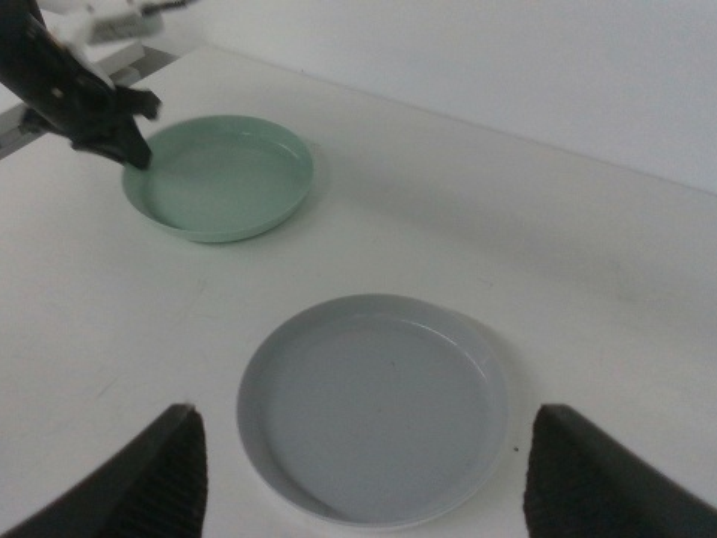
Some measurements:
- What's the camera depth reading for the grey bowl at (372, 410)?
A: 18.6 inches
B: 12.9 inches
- A
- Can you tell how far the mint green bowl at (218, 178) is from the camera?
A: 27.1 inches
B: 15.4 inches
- A
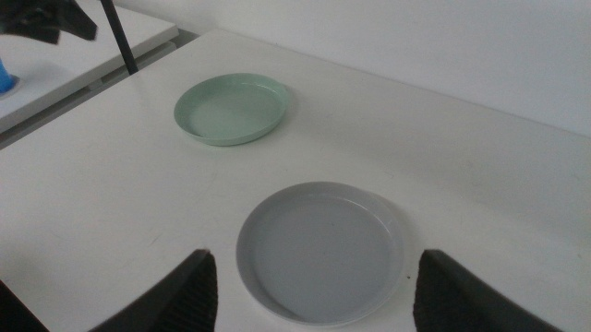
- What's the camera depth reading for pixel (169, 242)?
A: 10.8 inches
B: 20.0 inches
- B
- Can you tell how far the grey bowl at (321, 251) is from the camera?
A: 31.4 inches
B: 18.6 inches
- B
